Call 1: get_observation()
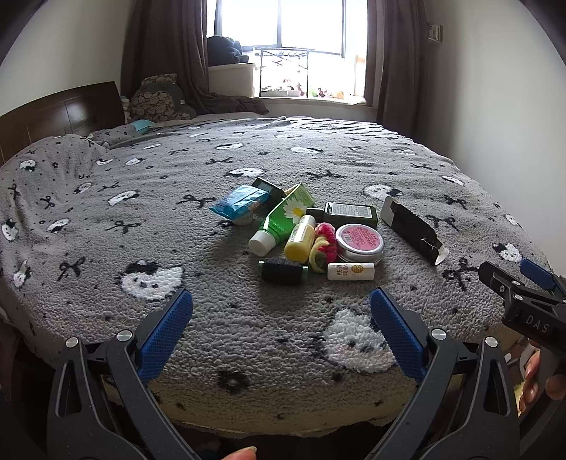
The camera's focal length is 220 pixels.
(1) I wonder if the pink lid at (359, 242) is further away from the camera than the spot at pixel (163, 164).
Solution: Nope
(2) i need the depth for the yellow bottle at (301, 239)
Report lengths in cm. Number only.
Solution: 26.0
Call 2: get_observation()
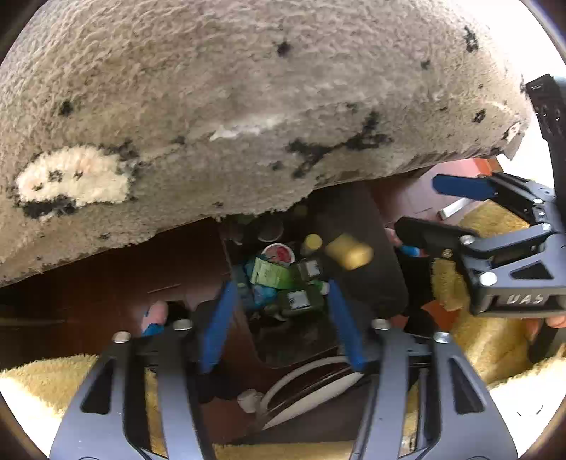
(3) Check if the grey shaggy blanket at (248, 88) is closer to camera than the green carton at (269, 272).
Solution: Yep
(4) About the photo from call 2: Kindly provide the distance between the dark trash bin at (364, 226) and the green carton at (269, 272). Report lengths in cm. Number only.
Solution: 17.1
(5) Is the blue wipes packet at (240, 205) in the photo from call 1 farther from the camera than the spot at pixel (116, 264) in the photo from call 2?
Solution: Nope
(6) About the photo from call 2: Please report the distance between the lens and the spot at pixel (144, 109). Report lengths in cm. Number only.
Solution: 7.1
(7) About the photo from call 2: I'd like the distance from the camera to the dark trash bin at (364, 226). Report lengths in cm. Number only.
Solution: 26.0
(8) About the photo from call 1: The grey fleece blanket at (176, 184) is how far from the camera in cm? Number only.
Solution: 46.5
